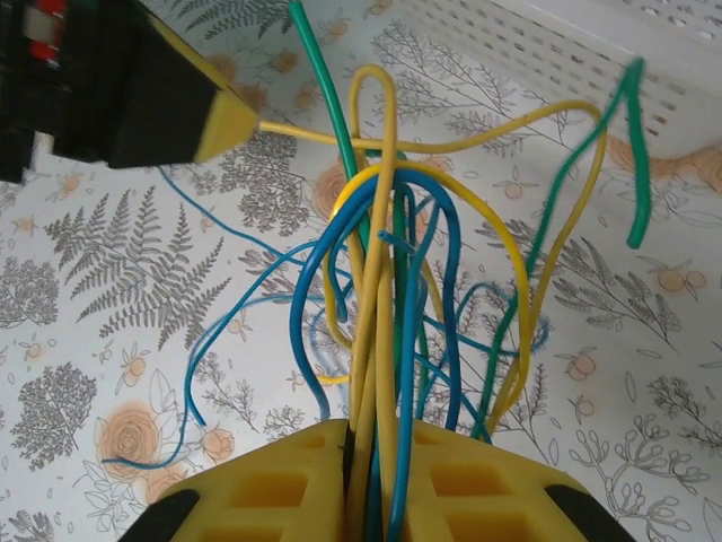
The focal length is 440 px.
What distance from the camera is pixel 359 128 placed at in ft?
0.92

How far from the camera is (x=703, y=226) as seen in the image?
21.9 cm

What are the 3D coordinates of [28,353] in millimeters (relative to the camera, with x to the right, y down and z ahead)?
(-221, 55, 286)

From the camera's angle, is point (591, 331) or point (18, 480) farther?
point (18, 480)

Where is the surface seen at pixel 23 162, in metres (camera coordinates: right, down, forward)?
(-0.118, -0.037, 0.150)

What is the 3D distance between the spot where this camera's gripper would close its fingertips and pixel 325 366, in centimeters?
15.0

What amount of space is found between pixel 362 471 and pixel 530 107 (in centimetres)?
24.6

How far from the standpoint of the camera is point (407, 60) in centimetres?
28.7

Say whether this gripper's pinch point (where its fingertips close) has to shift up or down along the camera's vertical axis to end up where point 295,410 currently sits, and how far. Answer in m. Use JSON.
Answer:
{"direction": "down", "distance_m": 0.040}

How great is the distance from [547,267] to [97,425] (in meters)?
0.27

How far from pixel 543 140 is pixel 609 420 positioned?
0.15m

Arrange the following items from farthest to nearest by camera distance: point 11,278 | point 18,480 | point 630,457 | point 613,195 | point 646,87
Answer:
point 11,278
point 18,480
point 613,195
point 630,457
point 646,87

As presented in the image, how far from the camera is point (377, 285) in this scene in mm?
79

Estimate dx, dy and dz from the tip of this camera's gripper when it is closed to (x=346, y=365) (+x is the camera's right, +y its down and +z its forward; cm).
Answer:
(-1.1, 1.6, 14.6)

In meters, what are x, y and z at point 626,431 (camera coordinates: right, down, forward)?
(0.121, 0.074, 0.201)

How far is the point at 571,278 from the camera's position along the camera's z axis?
22.6 centimetres

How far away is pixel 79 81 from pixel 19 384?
9.07 inches

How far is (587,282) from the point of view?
0.22 meters

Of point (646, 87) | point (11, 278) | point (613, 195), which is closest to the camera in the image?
point (646, 87)

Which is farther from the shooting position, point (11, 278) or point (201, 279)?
point (11, 278)

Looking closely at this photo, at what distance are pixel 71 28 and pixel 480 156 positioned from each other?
199mm

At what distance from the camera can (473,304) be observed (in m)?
0.23

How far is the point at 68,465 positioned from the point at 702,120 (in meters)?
0.36

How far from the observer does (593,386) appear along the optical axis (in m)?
0.21

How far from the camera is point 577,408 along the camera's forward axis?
0.21 m

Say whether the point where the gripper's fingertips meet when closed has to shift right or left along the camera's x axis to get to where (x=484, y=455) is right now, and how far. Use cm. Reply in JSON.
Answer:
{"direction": "right", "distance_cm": 1.9}

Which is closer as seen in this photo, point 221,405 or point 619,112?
point 619,112
